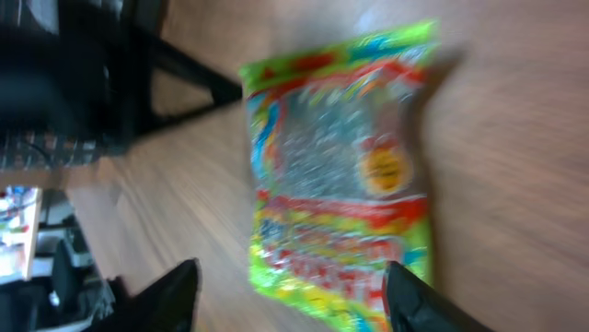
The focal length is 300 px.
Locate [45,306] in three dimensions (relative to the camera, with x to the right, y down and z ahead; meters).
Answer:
(-1.685, 0.966, 2.025)

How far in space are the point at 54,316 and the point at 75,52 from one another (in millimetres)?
2687

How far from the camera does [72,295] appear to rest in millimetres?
2098

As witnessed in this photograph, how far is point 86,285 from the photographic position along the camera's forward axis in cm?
216.2

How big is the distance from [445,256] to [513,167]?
5.4 centimetres

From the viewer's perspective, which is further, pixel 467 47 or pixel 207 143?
pixel 207 143

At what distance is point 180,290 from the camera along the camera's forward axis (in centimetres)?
8.1

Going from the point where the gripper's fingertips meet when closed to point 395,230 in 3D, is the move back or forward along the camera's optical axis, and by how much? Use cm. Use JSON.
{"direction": "forward", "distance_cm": 6.5}

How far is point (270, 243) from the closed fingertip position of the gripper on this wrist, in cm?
12.8

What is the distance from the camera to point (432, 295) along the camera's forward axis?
6.9cm

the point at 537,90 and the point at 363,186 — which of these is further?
the point at 363,186

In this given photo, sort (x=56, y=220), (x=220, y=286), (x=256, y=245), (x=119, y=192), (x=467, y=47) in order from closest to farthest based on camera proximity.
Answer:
(x=467, y=47)
(x=256, y=245)
(x=220, y=286)
(x=119, y=192)
(x=56, y=220)

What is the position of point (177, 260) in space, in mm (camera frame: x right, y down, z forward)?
(-131, 109, 340)

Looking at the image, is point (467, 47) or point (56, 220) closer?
point (467, 47)

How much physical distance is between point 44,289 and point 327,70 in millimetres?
2752

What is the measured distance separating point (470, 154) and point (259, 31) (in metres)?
0.195

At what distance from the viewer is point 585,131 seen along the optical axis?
12.0cm

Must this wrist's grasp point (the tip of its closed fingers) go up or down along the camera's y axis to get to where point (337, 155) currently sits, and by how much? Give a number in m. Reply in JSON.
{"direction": "up", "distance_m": 0.041}

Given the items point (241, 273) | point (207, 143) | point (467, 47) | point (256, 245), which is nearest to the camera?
point (467, 47)

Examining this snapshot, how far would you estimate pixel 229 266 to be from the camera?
27.4cm

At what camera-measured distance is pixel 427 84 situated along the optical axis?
162 mm

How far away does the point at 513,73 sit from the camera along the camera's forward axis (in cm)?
13.7

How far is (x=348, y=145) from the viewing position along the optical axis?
174mm

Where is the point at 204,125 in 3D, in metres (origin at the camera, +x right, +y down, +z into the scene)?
(-0.090, -0.041, 0.310)

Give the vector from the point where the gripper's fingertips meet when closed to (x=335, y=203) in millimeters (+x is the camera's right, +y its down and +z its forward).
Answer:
(27, -12, 86)

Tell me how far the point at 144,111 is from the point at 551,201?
0.659ft

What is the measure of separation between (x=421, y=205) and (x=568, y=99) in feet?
0.250
